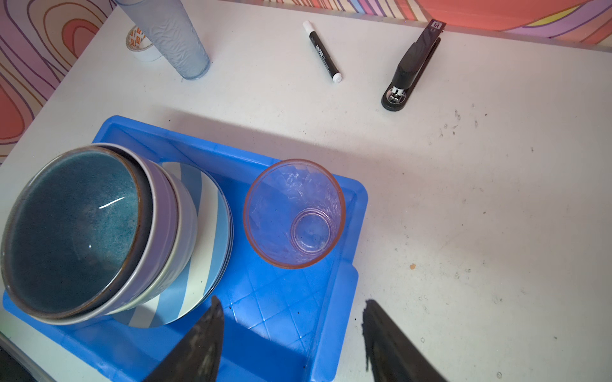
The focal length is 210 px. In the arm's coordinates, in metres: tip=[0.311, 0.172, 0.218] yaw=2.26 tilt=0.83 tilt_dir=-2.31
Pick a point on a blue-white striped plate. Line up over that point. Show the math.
Blue-white striped plate: pixel (196, 281)
Spot straight below the gripper: (315, 285)
Gap right in the image ≈ -0.146 m
Gap up in the image ≈ 0.007 m
Image right, in the arm's axes = (cos(yaw), sin(yaw)) = (cos(2.26), sin(2.26)) = (-0.636, 0.772)
Image up, in the arm's axes = (-sin(yaw), cos(yaw)) = (-0.772, -0.636)
Move = gap right × image right + gap up × image up = -0.146 × (-0.636, 0.772) + 0.007 × (-0.772, -0.636) = (0.087, -0.117) m
Goal = tip + move = (0.311, 0.172) + (0.087, -0.117) = (0.398, 0.055) m
Length of the move = √(0.087² + (-0.117)²) = 0.146 m
Lined up already (within 0.02 m)? 0.146 ≥ 0.02, so no
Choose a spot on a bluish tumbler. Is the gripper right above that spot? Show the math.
Bluish tumbler: pixel (160, 16)
Spot straight below the gripper: (315, 285)
Gap right in the image ≈ -0.208 m
Gap up in the image ≈ 0.355 m
Image right, in the arm's axes = (cos(yaw), sin(yaw)) = (cos(2.26), sin(2.26)) = (-0.636, 0.772)
Image up, in the arm's axes = (-sin(yaw), cos(yaw)) = (-0.772, -0.636)
Move = gap right × image right + gap up × image up = -0.208 × (-0.636, 0.772) + 0.355 × (-0.772, -0.636) = (-0.142, -0.386) m
Goal = tip + move = (0.311, 0.172) + (-0.142, -0.386) = (0.169, -0.214) m
Length of the move = √((-0.142)² + (-0.386)²) = 0.411 m
Lined up (within 0.02 m)? 0.411 ≥ 0.02, so no
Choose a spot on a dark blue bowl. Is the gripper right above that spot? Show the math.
Dark blue bowl: pixel (77, 229)
Spot straight below the gripper: (315, 285)
Gap right in the image ≈ -0.256 m
Gap up in the image ≈ 0.061 m
Image right, in the arm's axes = (cos(yaw), sin(yaw)) = (cos(2.26), sin(2.26)) = (-0.636, 0.772)
Image up, in the arm's axes = (-sin(yaw), cos(yaw)) = (-0.772, -0.636)
Move = gap right × image right + gap up × image up = -0.256 × (-0.636, 0.772) + 0.061 × (-0.772, -0.636) = (0.116, -0.236) m
Goal = tip + move = (0.311, 0.172) + (0.116, -0.236) = (0.427, -0.064) m
Length of the move = √(0.116² + (-0.236)²) = 0.263 m
Lined up (within 0.02 m)? 0.263 ≥ 0.02, so no
